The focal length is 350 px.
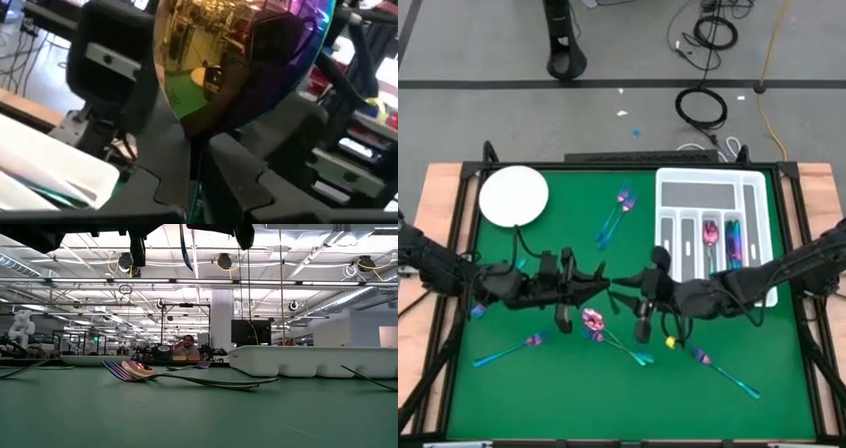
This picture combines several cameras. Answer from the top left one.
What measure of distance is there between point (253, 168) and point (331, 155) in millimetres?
133

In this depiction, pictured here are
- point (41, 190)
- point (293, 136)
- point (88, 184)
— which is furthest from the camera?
point (88, 184)

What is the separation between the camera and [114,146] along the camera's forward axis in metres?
0.646

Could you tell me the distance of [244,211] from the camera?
0.065 m

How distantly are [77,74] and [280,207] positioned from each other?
0.170 m

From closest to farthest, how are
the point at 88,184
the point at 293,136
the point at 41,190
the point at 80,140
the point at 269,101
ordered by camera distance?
the point at 269,101 → the point at 293,136 → the point at 41,190 → the point at 88,184 → the point at 80,140

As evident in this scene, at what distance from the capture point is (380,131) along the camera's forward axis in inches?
7.74

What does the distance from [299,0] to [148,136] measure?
0.310ft

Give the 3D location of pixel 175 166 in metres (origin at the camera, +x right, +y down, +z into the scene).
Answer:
(-0.005, 0.012, 0.076)

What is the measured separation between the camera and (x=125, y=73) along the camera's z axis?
0.190 metres

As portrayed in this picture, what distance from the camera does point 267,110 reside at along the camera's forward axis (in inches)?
3.41

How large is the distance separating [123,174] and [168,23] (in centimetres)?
55.7

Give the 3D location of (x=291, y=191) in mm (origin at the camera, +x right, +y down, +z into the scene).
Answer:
(17, 15, 69)

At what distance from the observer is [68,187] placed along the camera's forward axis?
0.481m

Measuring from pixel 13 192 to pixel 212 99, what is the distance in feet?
1.344

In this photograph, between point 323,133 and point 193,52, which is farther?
point 323,133

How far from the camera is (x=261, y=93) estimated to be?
0.271 ft

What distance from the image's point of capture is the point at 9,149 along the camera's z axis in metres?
0.473

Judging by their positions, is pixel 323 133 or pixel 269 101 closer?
pixel 269 101

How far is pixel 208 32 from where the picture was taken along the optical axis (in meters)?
0.082

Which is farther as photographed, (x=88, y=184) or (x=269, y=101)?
(x=88, y=184)

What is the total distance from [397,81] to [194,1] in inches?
207.30

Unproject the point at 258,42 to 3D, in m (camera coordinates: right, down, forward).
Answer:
(0.013, -0.016, 0.078)
